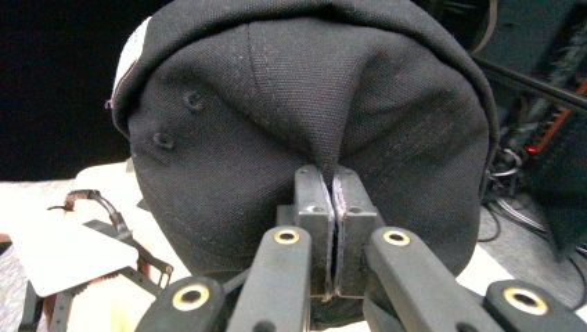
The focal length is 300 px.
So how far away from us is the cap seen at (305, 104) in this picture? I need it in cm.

Looks like 9 cm.

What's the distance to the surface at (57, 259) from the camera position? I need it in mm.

Roughly 213 mm.

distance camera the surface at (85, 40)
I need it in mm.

About 928 mm.

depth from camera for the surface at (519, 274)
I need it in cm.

The depth is 130 cm.

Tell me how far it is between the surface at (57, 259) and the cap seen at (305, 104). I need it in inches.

Roughly 9 in.

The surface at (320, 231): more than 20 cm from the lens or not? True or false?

false

